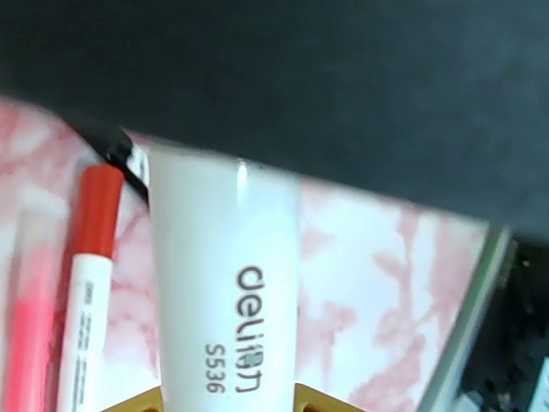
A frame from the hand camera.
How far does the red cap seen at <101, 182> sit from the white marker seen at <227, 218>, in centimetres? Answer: 18.4 cm
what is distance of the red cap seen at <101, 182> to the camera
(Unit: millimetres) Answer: 227 mm
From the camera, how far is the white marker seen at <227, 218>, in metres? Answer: 0.051 m
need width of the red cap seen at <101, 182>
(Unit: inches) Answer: 0.7 in
